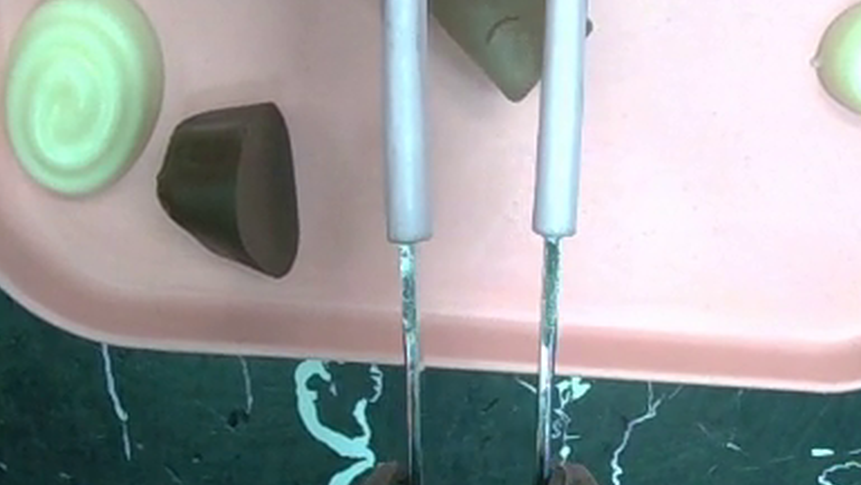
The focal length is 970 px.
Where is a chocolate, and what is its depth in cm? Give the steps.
Pixel: (229, 177)
Endpoints: (219, 109), (233, 261)
Size in the image = √((233 - 219)² + (261 - 109)²) = 153 px
Physical size ≈ 2.7 cm
Distance = focal length × physical size / size in the image = 970 × 2.7 / 153 = 17.1 cm
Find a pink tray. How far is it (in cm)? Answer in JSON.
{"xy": [795, 229], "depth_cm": 22.2}
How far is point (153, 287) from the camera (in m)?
0.201
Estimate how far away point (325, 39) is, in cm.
18.7
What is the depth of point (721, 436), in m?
0.248
